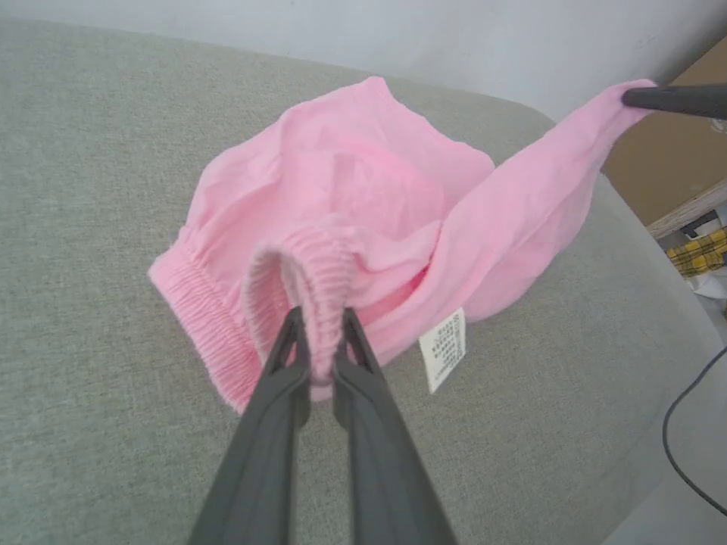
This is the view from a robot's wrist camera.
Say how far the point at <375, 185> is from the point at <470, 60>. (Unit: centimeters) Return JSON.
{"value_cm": 54.4}
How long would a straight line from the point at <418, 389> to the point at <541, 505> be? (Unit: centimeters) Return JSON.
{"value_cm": 10.8}
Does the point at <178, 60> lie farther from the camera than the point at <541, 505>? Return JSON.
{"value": true}
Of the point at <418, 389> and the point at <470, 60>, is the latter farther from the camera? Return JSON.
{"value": true}
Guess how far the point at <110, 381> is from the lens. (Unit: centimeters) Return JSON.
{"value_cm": 15.1}
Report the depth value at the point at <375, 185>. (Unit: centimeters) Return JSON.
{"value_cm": 27.9}
